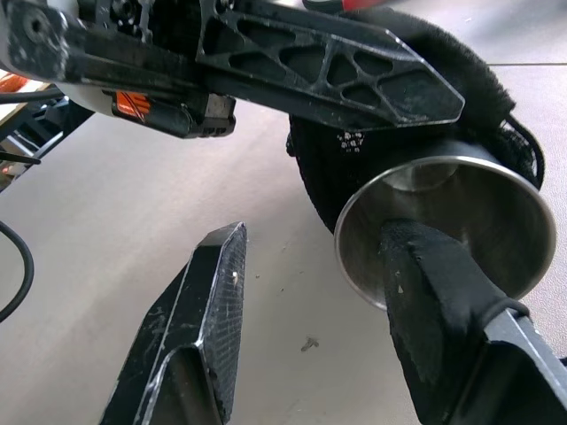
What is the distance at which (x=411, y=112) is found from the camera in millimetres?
86

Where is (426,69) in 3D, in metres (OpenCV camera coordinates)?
(0.035, -0.034, 0.083)

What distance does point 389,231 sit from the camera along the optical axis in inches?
3.47

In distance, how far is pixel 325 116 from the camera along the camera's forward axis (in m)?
0.089

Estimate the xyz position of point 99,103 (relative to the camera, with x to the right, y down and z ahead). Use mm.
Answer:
(-58, -35, 111)

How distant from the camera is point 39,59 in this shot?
0.073 meters

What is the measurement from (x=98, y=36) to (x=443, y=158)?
8.8 centimetres

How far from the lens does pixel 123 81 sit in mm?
84

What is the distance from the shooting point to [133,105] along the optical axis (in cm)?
10.8

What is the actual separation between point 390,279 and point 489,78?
0.220 ft

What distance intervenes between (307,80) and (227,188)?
19.4 cm

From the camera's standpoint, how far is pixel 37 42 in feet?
0.236

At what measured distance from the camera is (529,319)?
0.193ft

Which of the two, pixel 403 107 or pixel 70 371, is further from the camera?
pixel 70 371

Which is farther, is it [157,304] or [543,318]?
[543,318]

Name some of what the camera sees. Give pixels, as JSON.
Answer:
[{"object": "metal cup", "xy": [444, 226]}]

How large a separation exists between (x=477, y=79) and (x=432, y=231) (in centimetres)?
5.3

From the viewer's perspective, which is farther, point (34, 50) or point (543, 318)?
point (543, 318)
